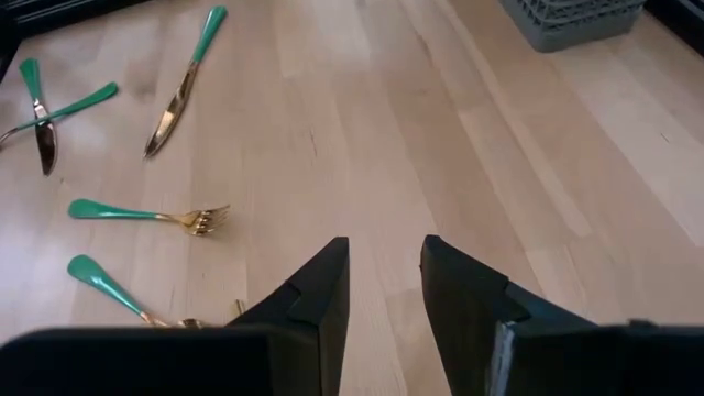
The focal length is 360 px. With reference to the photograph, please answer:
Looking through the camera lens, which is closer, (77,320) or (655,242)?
(655,242)

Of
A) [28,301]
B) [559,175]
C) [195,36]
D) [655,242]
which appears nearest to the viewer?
[655,242]

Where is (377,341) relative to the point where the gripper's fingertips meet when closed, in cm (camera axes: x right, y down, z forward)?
(0.5, 6.9, 10.9)

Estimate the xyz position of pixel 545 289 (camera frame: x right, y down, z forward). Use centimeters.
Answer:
(11.6, 5.5, 21.4)

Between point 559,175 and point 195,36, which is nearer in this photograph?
point 559,175

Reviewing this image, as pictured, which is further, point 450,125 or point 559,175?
point 450,125

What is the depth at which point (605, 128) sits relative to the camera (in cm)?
26.2

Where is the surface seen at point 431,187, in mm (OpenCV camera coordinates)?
(58, -8, 265)

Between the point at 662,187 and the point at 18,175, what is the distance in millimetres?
568

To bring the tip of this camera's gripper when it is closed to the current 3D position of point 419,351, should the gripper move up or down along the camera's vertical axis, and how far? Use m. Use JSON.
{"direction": "down", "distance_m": 0.072}

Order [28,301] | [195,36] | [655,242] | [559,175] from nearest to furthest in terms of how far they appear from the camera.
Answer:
[655,242]
[559,175]
[28,301]
[195,36]

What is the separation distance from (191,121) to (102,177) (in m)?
0.099

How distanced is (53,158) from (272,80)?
241mm

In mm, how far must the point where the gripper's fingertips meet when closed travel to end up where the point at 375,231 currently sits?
147

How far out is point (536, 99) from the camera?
28.8 cm

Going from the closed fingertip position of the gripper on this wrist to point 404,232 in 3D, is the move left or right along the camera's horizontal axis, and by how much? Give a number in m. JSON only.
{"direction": "right", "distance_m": 0.025}

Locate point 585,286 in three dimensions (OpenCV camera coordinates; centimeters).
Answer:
(13.9, 5.3, 21.1)

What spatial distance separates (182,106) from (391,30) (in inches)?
9.07

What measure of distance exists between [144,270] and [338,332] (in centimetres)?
25.2

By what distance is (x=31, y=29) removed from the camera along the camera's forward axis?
51.0cm

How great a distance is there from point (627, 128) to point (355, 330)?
0.796 ft

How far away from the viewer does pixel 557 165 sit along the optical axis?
0.254 metres

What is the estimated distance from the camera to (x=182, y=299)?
258 mm

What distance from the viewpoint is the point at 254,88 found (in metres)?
0.363

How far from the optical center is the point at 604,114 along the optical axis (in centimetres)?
26.8

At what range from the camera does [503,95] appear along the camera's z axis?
297mm

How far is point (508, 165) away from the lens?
262mm
